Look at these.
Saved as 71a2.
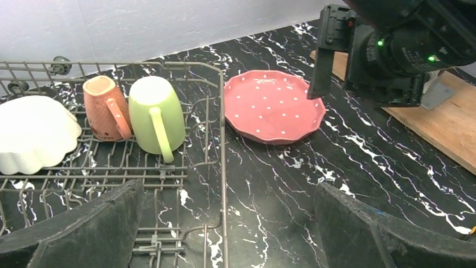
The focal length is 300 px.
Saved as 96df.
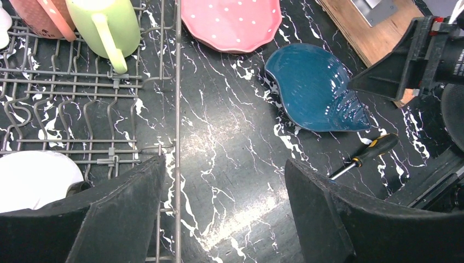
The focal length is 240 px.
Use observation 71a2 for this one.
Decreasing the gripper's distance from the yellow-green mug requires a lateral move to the left.
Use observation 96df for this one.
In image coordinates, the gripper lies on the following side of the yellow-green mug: right.
